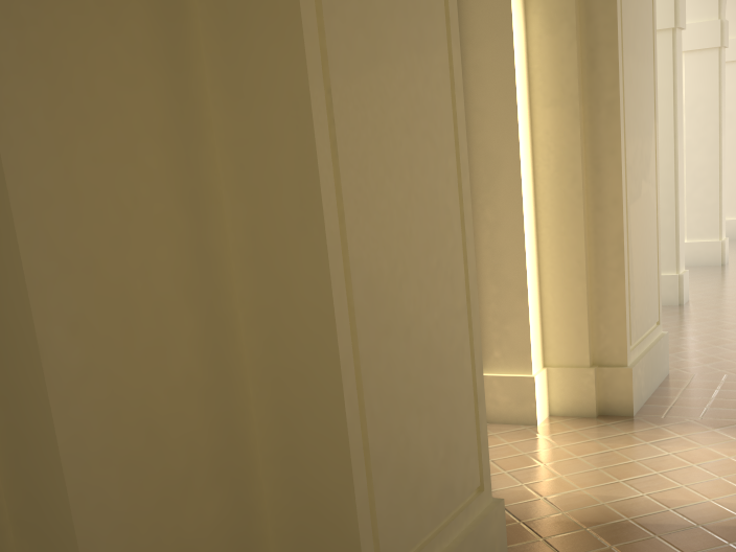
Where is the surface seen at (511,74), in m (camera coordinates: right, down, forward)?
(1.12, -1.54, 7.29)

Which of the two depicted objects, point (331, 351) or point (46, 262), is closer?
point (46, 262)

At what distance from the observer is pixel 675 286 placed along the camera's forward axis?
12314mm

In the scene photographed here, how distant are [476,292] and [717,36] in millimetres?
12315

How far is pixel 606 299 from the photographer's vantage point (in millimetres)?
7568

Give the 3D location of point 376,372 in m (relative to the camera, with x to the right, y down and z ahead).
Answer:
(0.04, 0.40, 3.80)

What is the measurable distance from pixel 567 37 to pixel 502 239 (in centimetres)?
163

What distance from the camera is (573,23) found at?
23.9 feet

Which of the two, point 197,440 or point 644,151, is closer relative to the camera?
point 197,440

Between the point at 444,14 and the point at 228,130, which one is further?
the point at 444,14

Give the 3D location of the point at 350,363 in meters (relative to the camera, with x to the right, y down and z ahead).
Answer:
(-0.07, 0.35, 3.62)

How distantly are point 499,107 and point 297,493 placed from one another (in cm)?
445

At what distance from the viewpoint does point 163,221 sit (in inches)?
134

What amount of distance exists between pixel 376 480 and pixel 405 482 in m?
0.26

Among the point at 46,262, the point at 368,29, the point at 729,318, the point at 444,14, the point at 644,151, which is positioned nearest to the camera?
the point at 46,262

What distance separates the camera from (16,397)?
9.75 ft

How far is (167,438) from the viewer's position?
3.35 meters

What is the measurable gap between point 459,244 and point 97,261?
1.98 metres

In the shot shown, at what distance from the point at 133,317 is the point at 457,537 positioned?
2097 millimetres

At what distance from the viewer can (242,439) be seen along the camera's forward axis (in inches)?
147

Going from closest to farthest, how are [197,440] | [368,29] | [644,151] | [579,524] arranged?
[197,440] < [368,29] < [579,524] < [644,151]

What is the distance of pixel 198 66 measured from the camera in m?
3.60

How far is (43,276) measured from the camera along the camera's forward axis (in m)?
2.91
